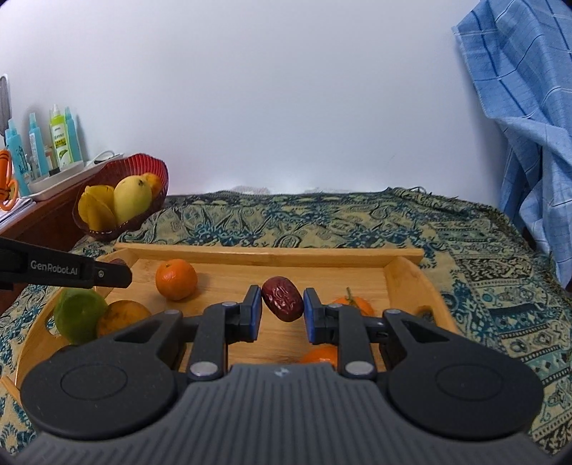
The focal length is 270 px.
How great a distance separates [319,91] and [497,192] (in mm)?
504

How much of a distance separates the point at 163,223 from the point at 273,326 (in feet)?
0.866

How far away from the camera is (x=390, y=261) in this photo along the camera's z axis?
0.249m

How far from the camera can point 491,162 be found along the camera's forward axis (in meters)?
0.481

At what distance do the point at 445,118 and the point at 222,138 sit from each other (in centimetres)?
50.7

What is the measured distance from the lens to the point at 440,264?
26.3 centimetres

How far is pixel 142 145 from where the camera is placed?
2.033 ft

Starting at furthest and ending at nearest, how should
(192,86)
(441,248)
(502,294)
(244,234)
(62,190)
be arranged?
(192,86) > (62,190) > (244,234) > (441,248) > (502,294)

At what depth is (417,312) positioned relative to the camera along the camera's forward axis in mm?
180

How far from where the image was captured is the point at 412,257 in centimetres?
24.1

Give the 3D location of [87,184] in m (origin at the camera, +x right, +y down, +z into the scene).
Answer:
(-0.431, -0.098, 0.464)

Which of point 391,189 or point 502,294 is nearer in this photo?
point 502,294

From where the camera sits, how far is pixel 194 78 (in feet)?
1.709

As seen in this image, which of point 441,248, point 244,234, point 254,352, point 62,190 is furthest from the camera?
point 62,190

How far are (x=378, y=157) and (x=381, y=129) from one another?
6.3cm

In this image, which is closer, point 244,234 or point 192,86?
point 244,234

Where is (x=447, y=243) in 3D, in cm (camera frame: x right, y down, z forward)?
(21.3, 2.0, 30.0)

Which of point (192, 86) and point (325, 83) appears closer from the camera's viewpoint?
point (325, 83)

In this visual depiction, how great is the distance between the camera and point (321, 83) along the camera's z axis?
1.605 feet

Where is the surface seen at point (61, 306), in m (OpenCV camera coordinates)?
(-0.187, 0.065, 0.158)

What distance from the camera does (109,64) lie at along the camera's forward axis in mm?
517

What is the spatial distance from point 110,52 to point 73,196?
0.422 meters

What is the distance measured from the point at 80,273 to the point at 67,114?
747 millimetres
